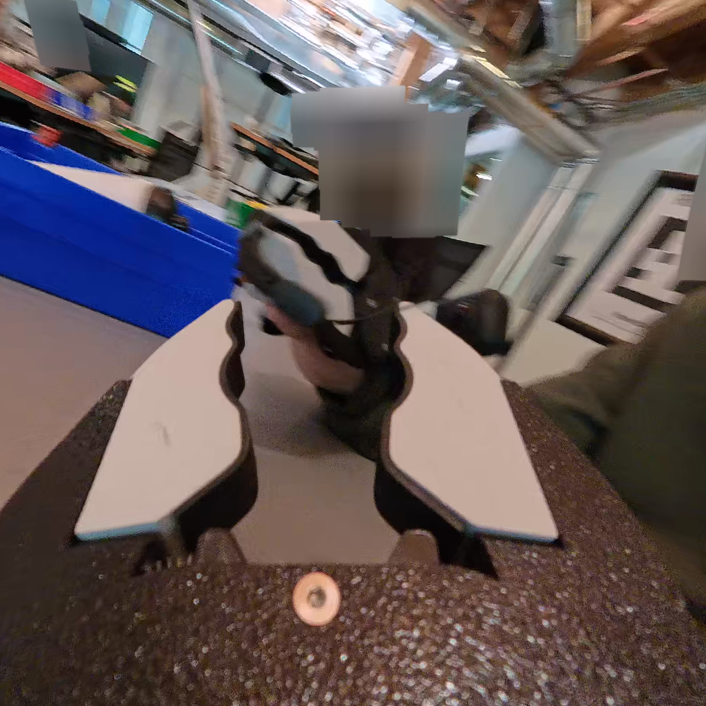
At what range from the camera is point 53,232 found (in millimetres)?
291

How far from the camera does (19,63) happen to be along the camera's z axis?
246.9 cm

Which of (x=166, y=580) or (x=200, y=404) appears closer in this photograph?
(x=166, y=580)

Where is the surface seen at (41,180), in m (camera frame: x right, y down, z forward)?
(-0.244, -0.135, 0.271)

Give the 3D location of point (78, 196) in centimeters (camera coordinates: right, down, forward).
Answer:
(-21.9, -12.5, 28.0)

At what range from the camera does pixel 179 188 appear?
3.984 feet

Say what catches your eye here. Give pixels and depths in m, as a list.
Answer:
- blue bin (36, 201): 0.278 m

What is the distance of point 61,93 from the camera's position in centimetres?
268.4

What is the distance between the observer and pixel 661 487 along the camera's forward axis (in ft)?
1.14

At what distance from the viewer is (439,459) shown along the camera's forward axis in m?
0.07

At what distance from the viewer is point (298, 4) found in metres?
4.40

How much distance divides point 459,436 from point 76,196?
34.5 cm

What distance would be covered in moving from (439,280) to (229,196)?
3.03 meters

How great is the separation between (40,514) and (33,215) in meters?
0.34

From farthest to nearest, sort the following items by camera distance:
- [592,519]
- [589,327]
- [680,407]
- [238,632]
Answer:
1. [589,327]
2. [680,407]
3. [592,519]
4. [238,632]

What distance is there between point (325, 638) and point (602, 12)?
4.83 m

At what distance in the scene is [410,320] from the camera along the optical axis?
0.12 metres
